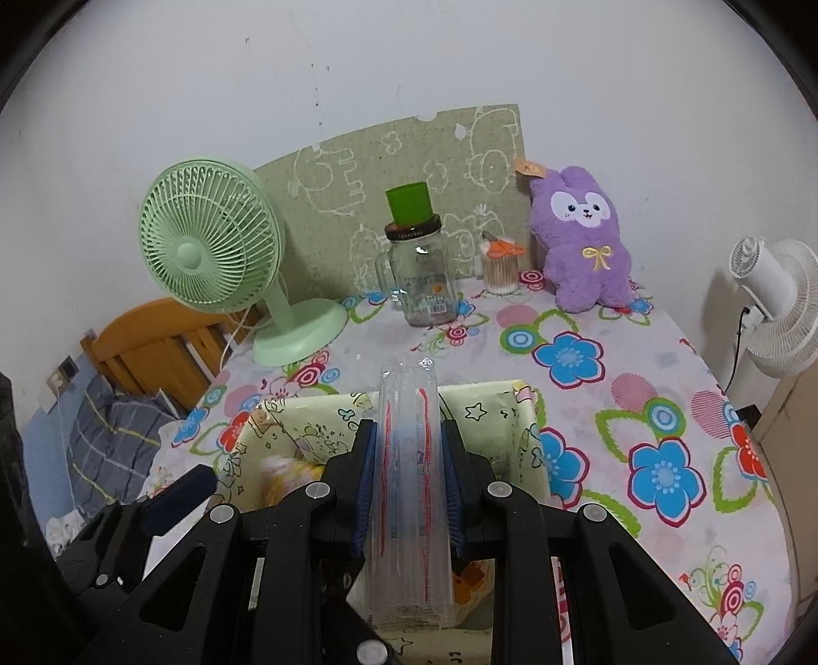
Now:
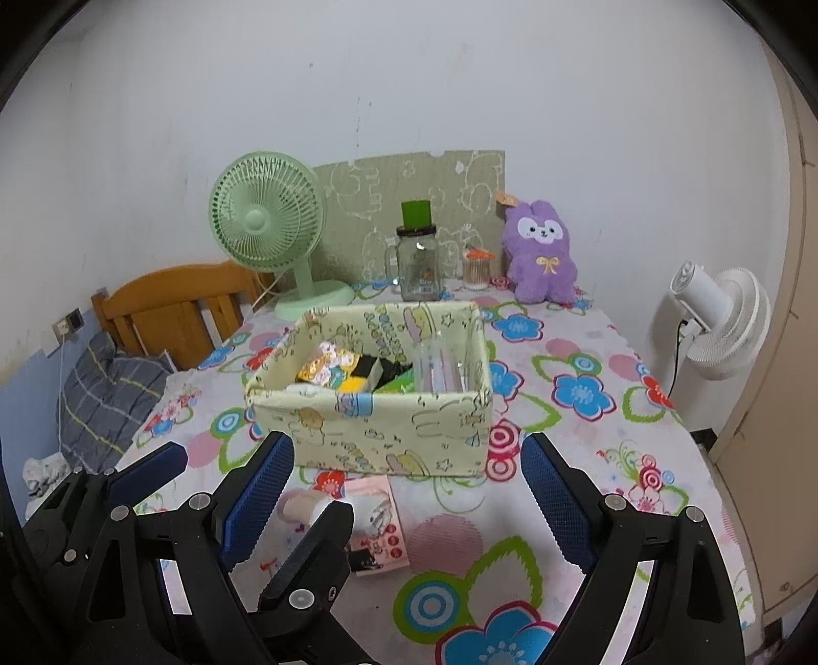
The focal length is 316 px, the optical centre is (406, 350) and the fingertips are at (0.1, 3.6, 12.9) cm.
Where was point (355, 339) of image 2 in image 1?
[334, 441]
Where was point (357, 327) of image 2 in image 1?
[331, 427]
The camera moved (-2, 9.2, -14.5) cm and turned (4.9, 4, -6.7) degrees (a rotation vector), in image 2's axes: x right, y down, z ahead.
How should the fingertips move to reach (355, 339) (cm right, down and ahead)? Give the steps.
Same point in image 1: (334, 441)
Lens distortion: small
Without the rotation = (334, 441) rotated by (-4.9, -4, 6.7) degrees = (296, 462)
Disparity in y = 462 - 339 = 123 px
Pixels from centre = 462 - 350 = 112 px
Depth = (focal length * move down - pixels from centre * move ahead) / disparity = (316 * 9.2 - 112 * (-14.5)) / 123 = (2907.2 - (-1624)) / 123 = 4531.2 / 123 = 36.8 cm
Right of the camera = (x - centre x) * depth / focal length = (355 - 406) * 36.8 / 316 = -5.9 cm
Down from the camera = (y - centre y) * depth / focal length = (339 - 350) * 36.8 / 316 = -1.3 cm
Offset = (right, down, depth) - fingertips = (-5.9, -1.3, 36.8) - (0.1, 3.6, 12.9) = (-6.0, -4.9, 23.9) cm
Is that point where the fingertips would close? no
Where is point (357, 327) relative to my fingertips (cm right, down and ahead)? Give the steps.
Same point in image 1: (331, 427)
Lens distortion: small
Without the rotation = (331, 427) rotated by (-4.9, -4, 6.7) degrees = (295, 447)
Disparity in y = 447 - 327 = 120 px
Pixels from centre = 447 - 350 = 97 px
Depth = (focal length * move down - pixels from centre * move ahead) / disparity = (316 * 9.2 - 97 * (-14.5)) / 120 = (2907.2 - (-1406.5)) / 120 = 4313.7 / 120 = 35.9 cm
Right of the camera = (x - centre x) * depth / focal length = (357 - 406) * 35.9 / 316 = -5.6 cm
Down from the camera = (y - centre y) * depth / focal length = (327 - 350) * 35.9 / 316 = -2.6 cm
Offset = (right, down, depth) - fingertips = (-5.6, -2.6, 35.9) - (0.1, 3.6, 12.9) = (-5.7, -6.2, 23.0) cm
Is that point where the fingertips would close? no
